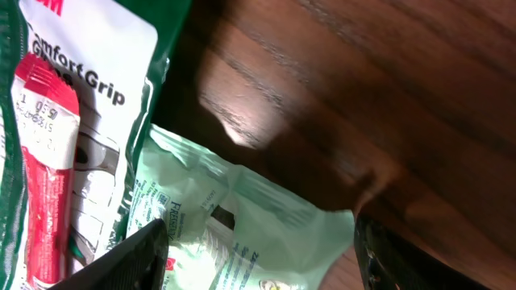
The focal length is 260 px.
For this image, determine the depth of the green packet @ (x=255, y=240). Give it in cm. Roughly is fine.
9 cm

